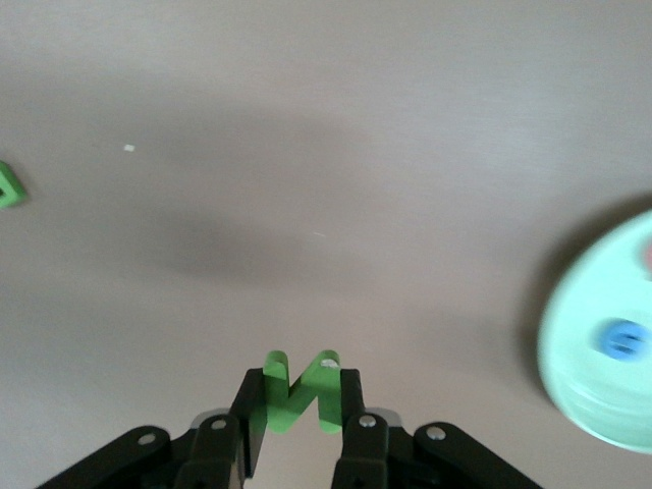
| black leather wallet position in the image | Not in view. |
| distance from point (540,285) to point (391,155) | 0.148 meters. |
| depth of the green letter located at (297,392) | 0.148 meters. |
